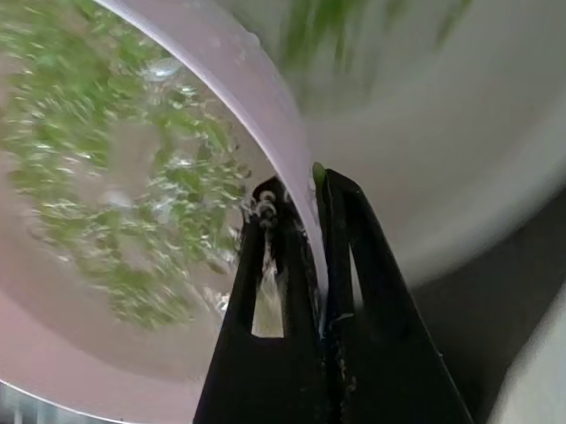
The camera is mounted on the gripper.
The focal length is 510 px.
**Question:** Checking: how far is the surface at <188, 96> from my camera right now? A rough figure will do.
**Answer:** 13 centimeters from the camera.

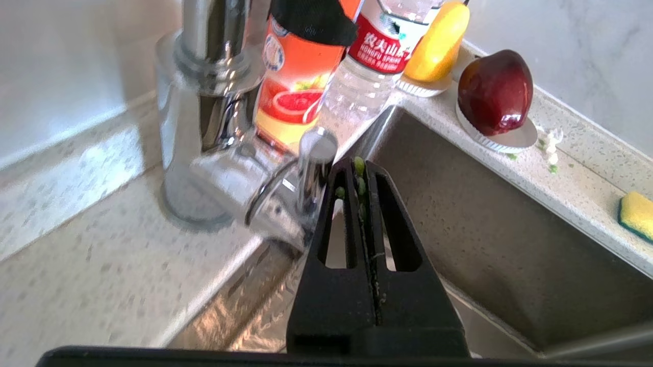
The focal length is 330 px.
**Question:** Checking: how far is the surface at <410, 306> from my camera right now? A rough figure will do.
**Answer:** 7 centimeters from the camera.

